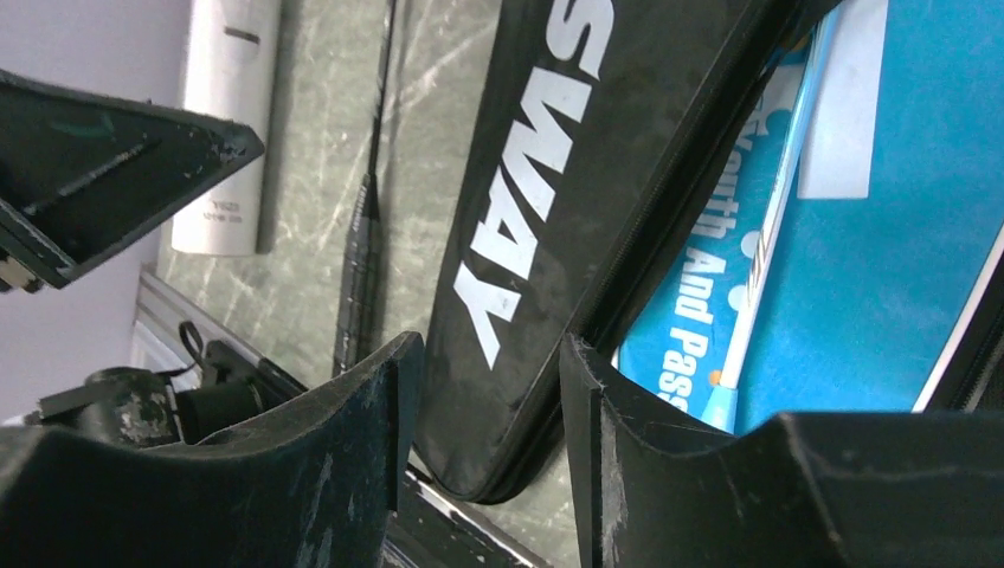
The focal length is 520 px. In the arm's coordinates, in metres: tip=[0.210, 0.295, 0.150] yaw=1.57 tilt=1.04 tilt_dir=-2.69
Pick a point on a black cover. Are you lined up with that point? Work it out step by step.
Black cover: at (625, 82)
Going straight down, the gripper lands at: (655, 324)
Offset right in the image: about -0.004 m
Offset up in the image: about 0.112 m
Image right, in the arm's axes = (cos(yaw), sin(yaw)) = (cos(1.57), sin(1.57)) = (0.001, 1.000)
Image up, in the arm's axes = (-sin(yaw), cos(yaw)) = (-1.000, 0.001)
Move = offset right * image right + offset up * image up = -0.004 * (0.001, 1.000) + 0.112 * (-1.000, 0.001) = (-0.112, -0.004) m
Target = tip + move = (0.210, 0.295) + (-0.112, -0.004) = (0.098, 0.291) m
Distance to move = sqrt((-0.112)^2 + (-0.004)^2) = 0.112 m
Lined up (within 0.02 m)? 0.112 >= 0.02, so no
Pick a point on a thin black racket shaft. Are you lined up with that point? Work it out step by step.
Thin black racket shaft: at (364, 247)
Going straight down, the gripper lands at: (655, 324)
Offset right in the image: about -0.217 m
Offset up in the image: about 0.048 m
Image right, in the arm's axes = (cos(yaw), sin(yaw)) = (cos(1.57), sin(1.57)) = (0.001, 1.000)
Image up, in the arm's axes = (-sin(yaw), cos(yaw)) = (-1.000, 0.001)
Move = offset right * image right + offset up * image up = -0.217 * (0.001, 1.000) + 0.048 * (-1.000, 0.001) = (-0.048, -0.217) m
Target = tip + move = (0.210, 0.295) + (-0.048, -0.217) = (0.162, 0.078) m
Distance to move = sqrt((-0.048)^2 + (-0.217)^2) = 0.222 m
Lined up (within 0.02 m)? 0.222 >= 0.02, so no
